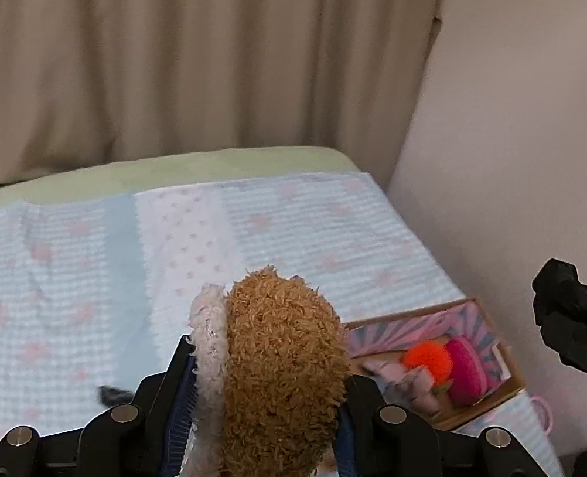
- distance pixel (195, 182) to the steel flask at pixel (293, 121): steel flask not visible
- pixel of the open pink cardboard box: (476, 310)
